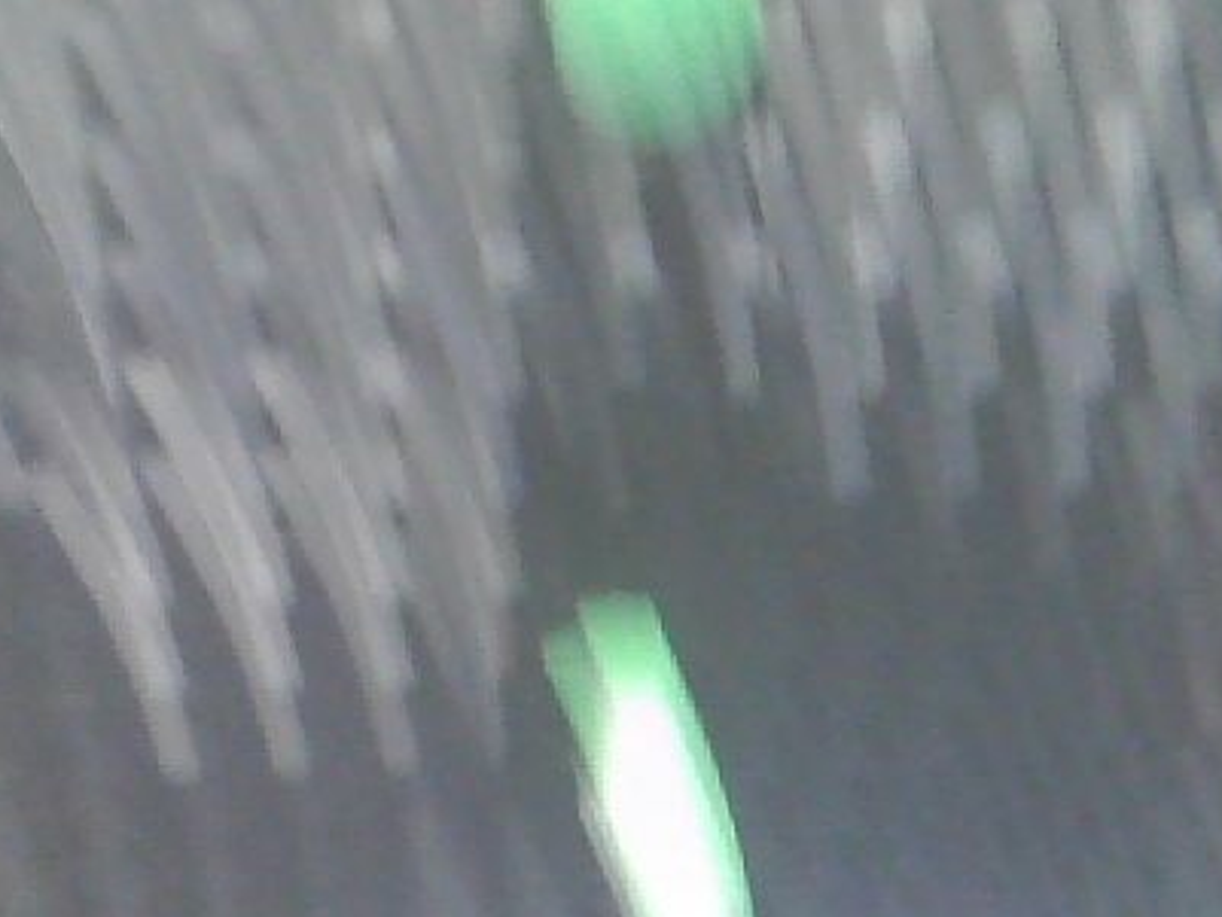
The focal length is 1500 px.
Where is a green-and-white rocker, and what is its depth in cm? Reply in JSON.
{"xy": [653, 796], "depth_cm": 26.9}
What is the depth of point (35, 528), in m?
0.217
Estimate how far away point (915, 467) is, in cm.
23.7
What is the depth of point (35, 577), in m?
0.221
